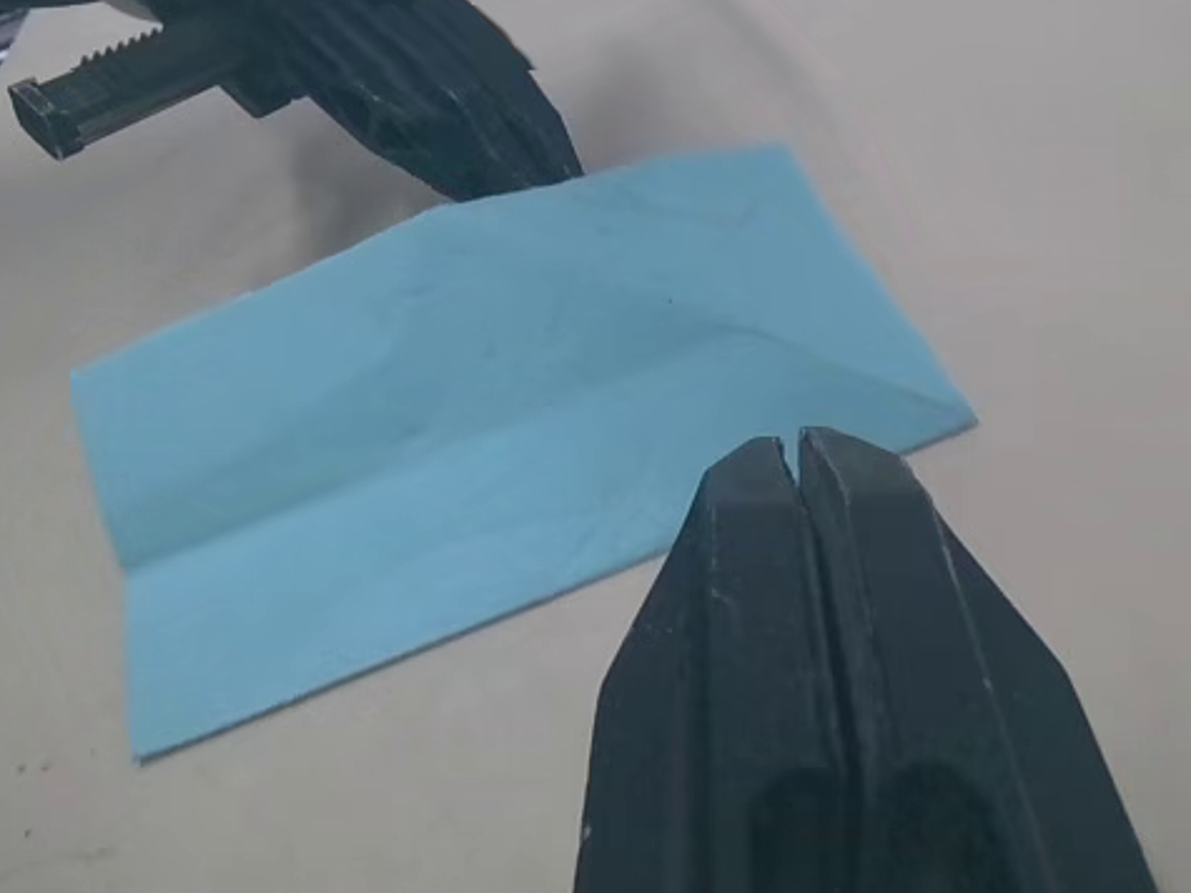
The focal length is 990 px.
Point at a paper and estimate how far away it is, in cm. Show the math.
Location: (465, 417)
Opposite edges: (118, 553), (856, 258)
Size in pixels = √((856 − 118)² + (553 − 258)²) = 795 px
Real size ≈ 14.6 cm
Distance from the camera = focal length × real size ÷ size in pixels = 990 × 14.6 ÷ 795 = 18.2 cm
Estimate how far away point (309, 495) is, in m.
0.172
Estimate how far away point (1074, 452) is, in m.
0.165
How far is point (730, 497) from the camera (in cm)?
7.8
